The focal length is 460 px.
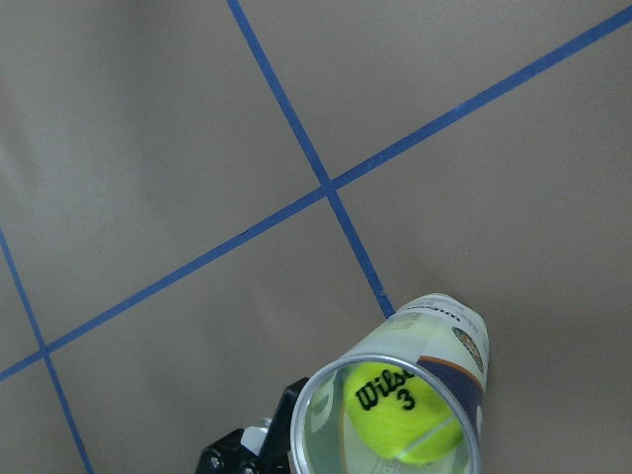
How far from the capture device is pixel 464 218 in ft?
1.198

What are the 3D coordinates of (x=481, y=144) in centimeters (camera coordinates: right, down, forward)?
(13.0, -7.2, 35.9)

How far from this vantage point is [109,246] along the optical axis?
0.497 metres

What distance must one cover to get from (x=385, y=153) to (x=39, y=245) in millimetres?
418

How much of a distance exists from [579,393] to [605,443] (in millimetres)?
40

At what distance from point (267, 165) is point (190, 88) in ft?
0.381

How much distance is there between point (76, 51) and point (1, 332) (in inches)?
13.90

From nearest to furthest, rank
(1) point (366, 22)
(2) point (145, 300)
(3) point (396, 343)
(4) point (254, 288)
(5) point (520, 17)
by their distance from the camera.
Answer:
(3) point (396, 343), (5) point (520, 17), (1) point (366, 22), (4) point (254, 288), (2) point (145, 300)

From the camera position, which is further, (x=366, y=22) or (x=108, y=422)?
(x=108, y=422)

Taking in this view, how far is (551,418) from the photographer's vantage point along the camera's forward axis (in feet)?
1.142

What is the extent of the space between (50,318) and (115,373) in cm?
10.9

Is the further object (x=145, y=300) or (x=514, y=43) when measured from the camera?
(x=145, y=300)

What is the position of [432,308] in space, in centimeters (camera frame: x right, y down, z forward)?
(7.5, 4.8, 29.5)

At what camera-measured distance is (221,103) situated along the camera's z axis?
0.440 meters

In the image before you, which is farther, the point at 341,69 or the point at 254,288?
the point at 254,288

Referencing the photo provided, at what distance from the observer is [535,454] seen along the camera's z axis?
353 mm

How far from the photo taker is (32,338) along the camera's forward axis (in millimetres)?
545

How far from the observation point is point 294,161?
415mm

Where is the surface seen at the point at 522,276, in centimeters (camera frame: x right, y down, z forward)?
(16.0, 3.1, 35.2)

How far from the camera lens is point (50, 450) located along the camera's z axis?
54.2 centimetres

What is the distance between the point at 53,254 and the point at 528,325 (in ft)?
1.646

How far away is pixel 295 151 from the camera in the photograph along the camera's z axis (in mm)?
415

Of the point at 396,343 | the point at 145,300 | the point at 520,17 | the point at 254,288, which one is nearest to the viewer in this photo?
the point at 396,343
